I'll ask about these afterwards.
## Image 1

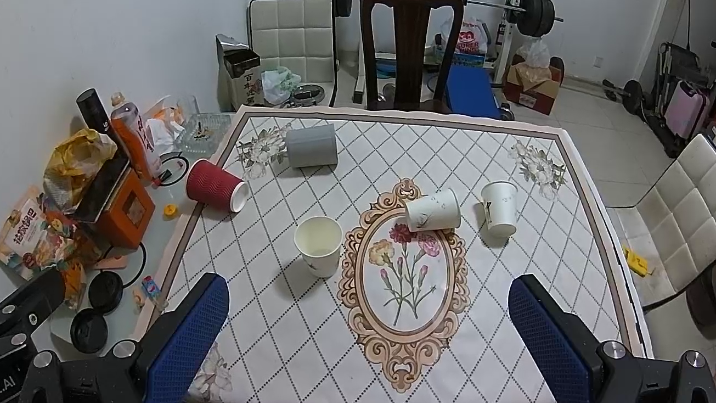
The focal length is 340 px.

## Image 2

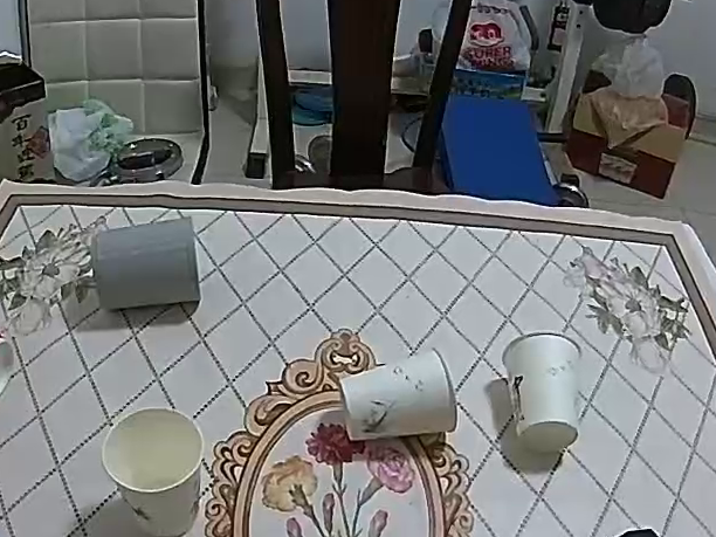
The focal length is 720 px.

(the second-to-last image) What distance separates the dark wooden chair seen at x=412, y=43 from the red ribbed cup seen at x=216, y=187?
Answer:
It's about 106 centimetres.
